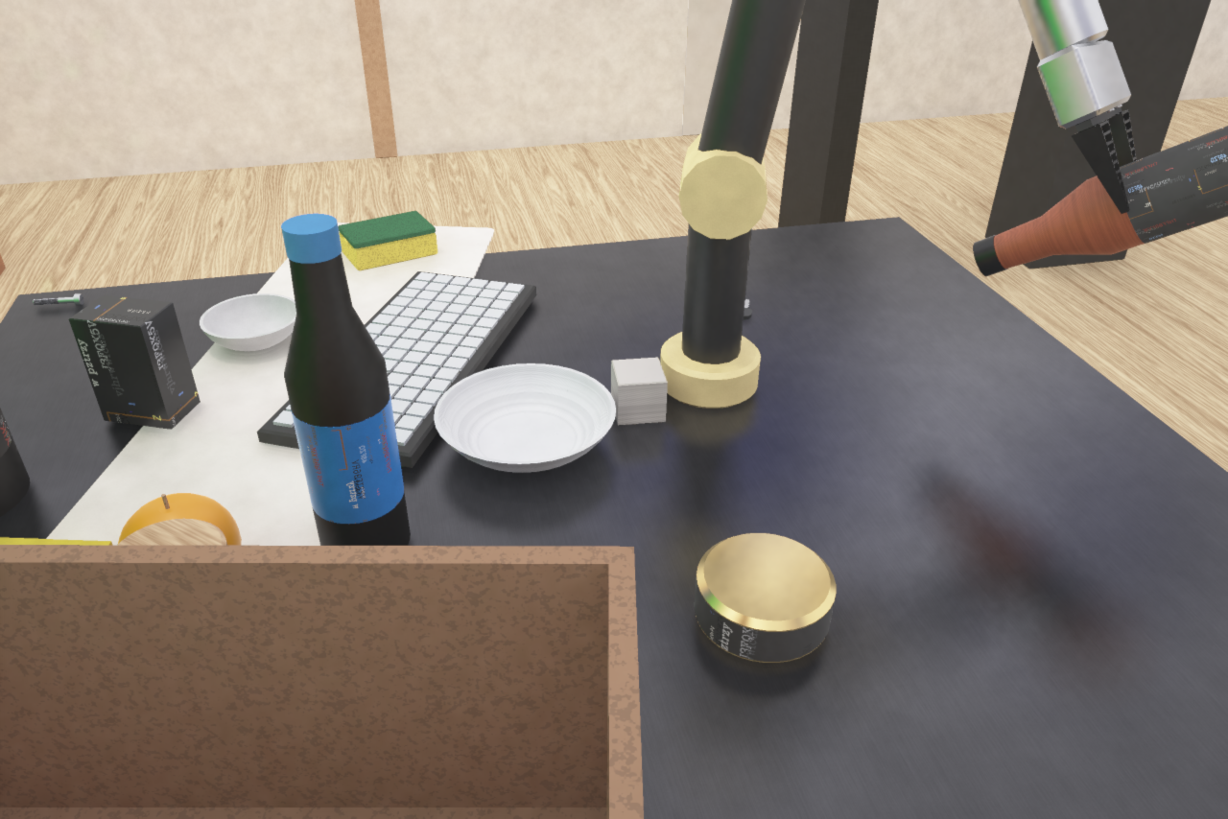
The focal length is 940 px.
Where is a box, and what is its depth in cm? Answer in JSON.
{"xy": [136, 361], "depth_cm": 72.3}
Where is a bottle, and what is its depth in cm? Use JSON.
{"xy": [340, 398], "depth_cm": 55.0}
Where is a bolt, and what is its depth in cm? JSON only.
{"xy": [61, 300], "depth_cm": 93.3}
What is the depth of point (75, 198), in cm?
317.6
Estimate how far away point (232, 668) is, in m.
0.420
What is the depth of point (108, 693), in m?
0.429
